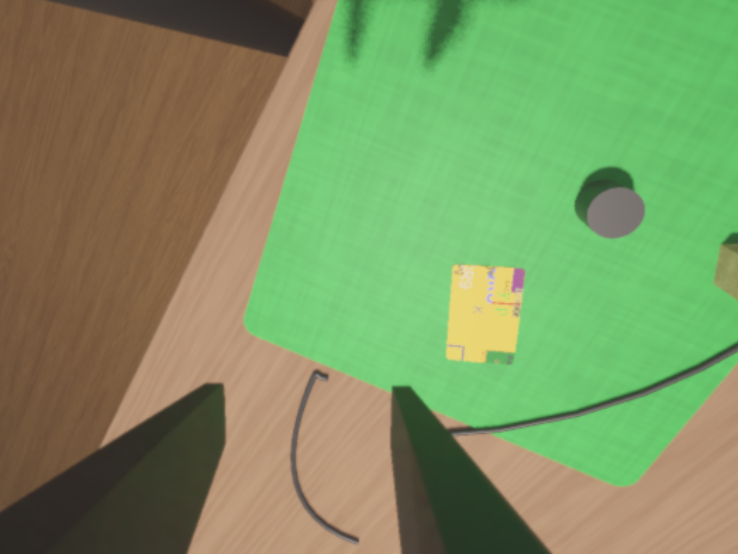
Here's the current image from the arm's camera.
Q: fingers -> the cylinder at (610,209): lateral, vertical, depth?
A) left: 17.7 centimeters; up: 3.5 centimeters; forward: 18.6 centimeters
B) right: 17.7 centimeters; up: 3.5 centimeters; forward: 18.6 centimeters
C) left: 17.7 centimeters; down: 3.5 centimeters; forward: 18.6 centimeters
D) right: 17.7 centimeters; down: 3.5 centimeters; forward: 18.6 centimeters
A: B
Q: Does the card at (485,313) lie closer than 46 centimeters to the tips of the claw?
A) Yes
B) No
A: A
Q: teleop check: sideways distance from claw to the point at (516,110)?
A) left: 12.3 centimeters
B) right: 12.3 centimeters
A: B
Q: What side-to-side motion aligns the claw with the point at (707,143)?
A) right: 24.2 centimeters
B) left: 24.2 centimeters
A: A
Q: What is the remaining forward travel for the fingers to reach the point at (707,143)?
A) 19.5 centimeters
B) 46.2 centimeters
C) 30.0 centimeters
D) 12.7 centimeters
A: A
Q: What is the up/down distance the TCP must travel in the tool frame to align with the point at (707,143)?
A) down: 7.7 centimeters
B) up: 7.7 centimeters
A: B
Q: how far forward along the gripper's axis is the point at (516,110) relative to the finger tips
A) 11.4 centimeters
B) 21.1 centimeters
C) 3.3 centimeters
D) 6.1 centimeters
A: B
